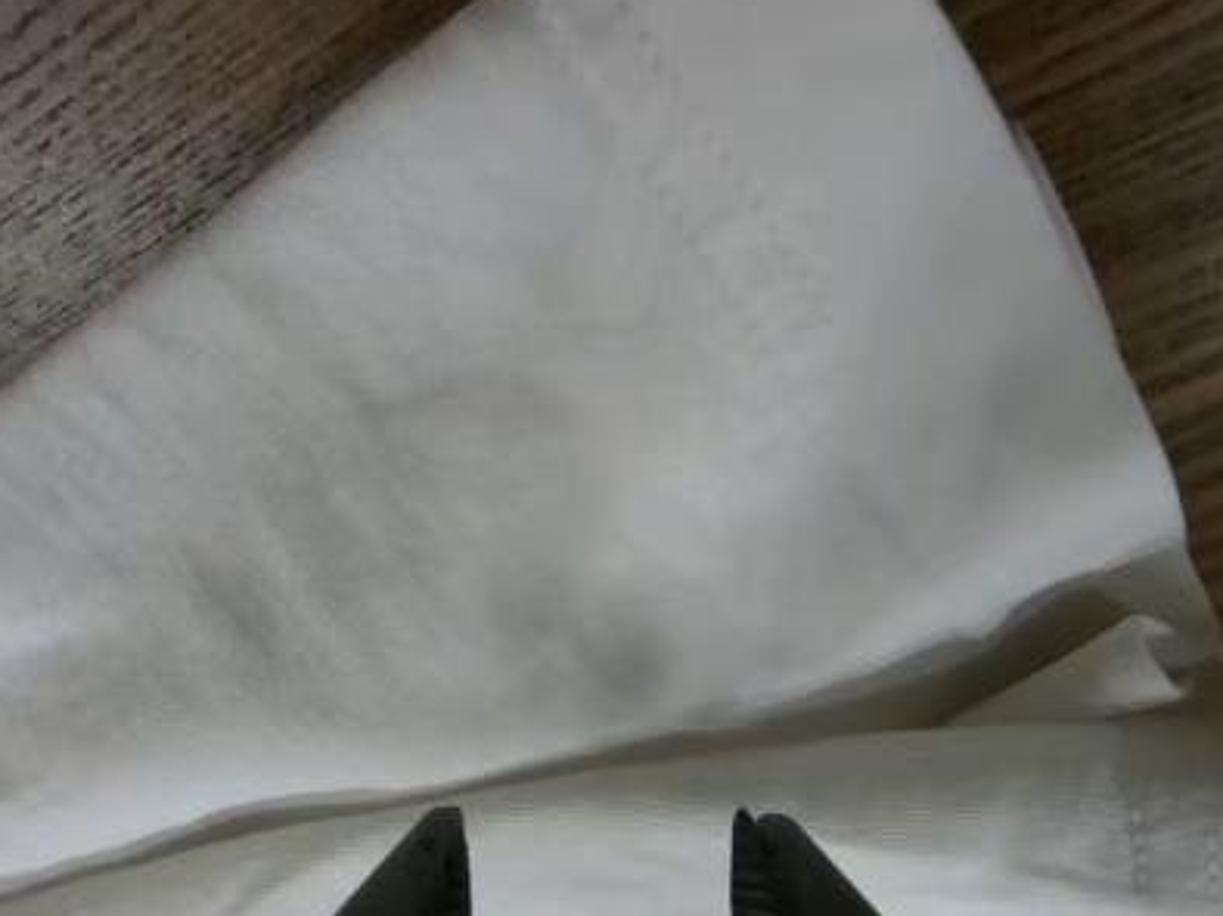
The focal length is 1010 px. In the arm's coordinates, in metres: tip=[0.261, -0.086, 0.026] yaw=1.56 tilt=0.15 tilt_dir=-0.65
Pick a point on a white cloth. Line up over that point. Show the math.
White cloth: at (594, 461)
Spot straight below the gripper: (648, 631)
Offset right in the picture ≈ -0.006 m
Offset up in the picture ≈ 0.022 m
Picture right, in the arm's axes = (cos(yaw), sin(yaw)) = (cos(1.56), sin(1.56)) = (0.011, 1.000)
Picture up, in the arm's axes = (-sin(yaw), cos(yaw)) = (-1.000, 0.011)
Move = offset right × picture right + offset up × picture up = -0.006 × (0.011, 1.000) + 0.022 × (-1.000, 0.011) = (-0.022, -0.006) m
Target = tip + move = (0.261, -0.086) + (-0.022, -0.006) = (0.239, -0.092) m
Distance to move = √((-0.022)² + (-0.006)²) = 0.023 m
Lined up already (within 0.02 m)? 0.023 ≥ 0.02, so no
